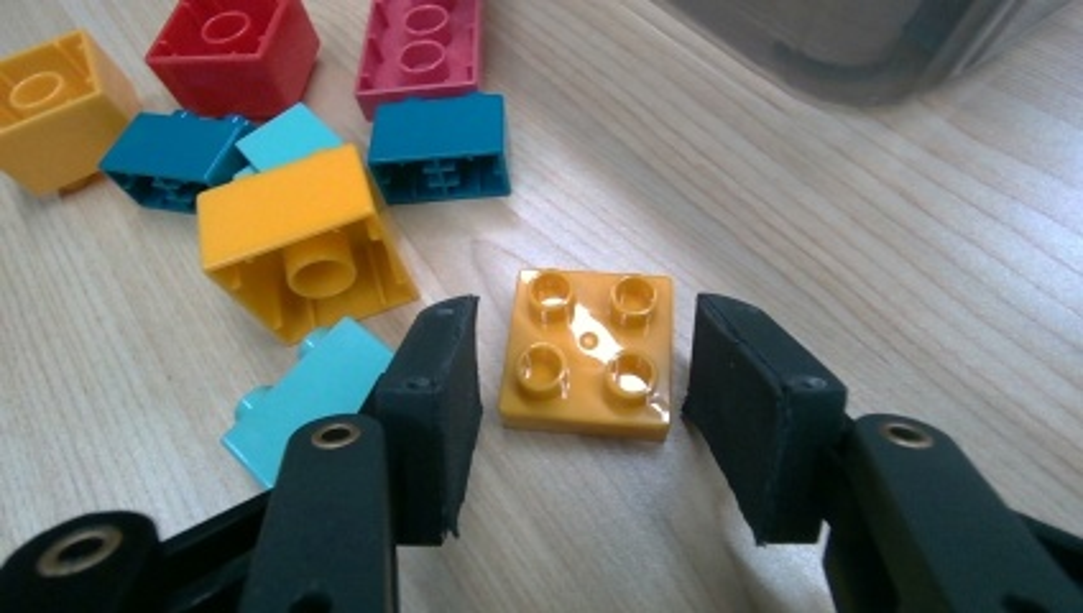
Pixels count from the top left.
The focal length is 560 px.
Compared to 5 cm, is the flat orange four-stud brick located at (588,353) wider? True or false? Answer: False
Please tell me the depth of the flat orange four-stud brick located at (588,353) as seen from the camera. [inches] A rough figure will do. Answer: Approximately 4 in
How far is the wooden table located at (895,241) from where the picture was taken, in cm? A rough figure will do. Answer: Approximately 12 cm
